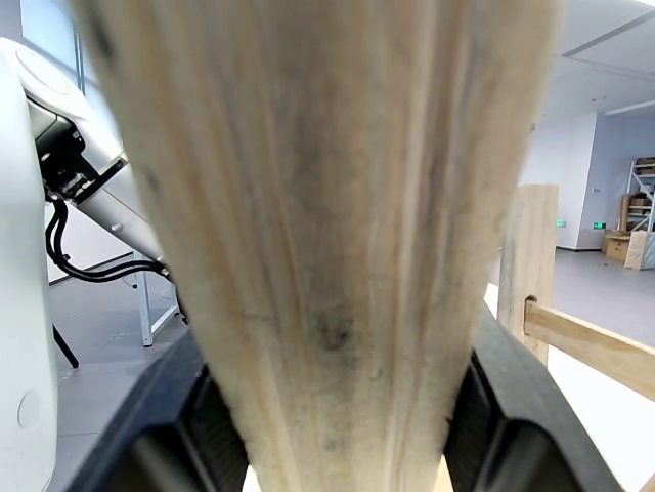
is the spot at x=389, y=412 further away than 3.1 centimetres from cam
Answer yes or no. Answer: Yes
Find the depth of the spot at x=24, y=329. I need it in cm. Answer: 22.7 centimetres
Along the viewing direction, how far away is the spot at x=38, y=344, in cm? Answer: 23.9 centimetres
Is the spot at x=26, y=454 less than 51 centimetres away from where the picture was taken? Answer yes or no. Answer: Yes
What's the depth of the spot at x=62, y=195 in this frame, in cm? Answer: 29.1 centimetres
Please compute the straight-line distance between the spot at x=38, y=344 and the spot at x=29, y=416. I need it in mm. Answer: 53 millimetres
